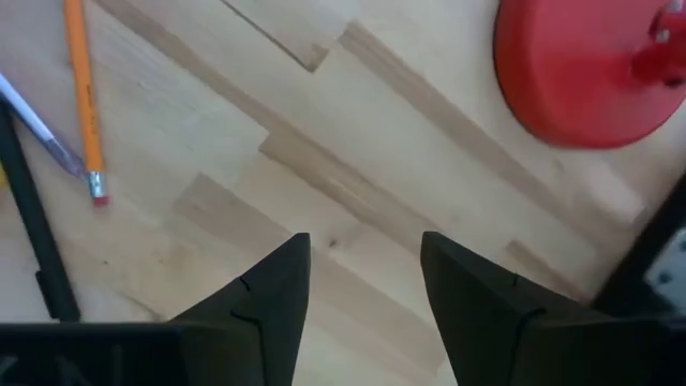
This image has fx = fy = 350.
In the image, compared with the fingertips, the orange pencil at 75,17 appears higher.
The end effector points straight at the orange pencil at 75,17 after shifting 157 millimetres to the left and 79 millimetres up.
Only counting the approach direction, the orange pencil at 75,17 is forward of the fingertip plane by 115 millimetres.
